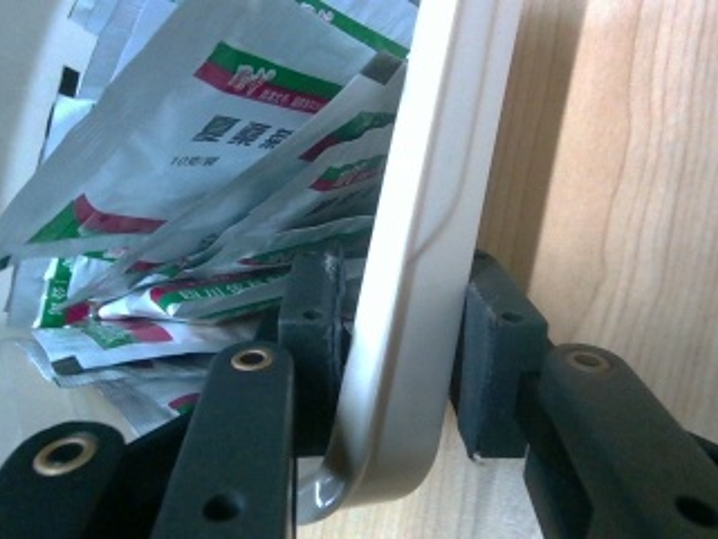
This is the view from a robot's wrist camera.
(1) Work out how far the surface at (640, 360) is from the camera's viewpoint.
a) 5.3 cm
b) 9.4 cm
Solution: b
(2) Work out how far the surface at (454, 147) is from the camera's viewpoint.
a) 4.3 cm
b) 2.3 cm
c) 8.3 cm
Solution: c
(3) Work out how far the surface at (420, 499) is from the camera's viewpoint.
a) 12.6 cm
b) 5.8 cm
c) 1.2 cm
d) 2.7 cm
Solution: a
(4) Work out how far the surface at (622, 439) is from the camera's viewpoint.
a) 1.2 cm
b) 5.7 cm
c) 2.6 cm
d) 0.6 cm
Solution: b
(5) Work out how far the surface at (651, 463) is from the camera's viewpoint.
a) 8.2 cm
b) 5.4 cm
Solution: b
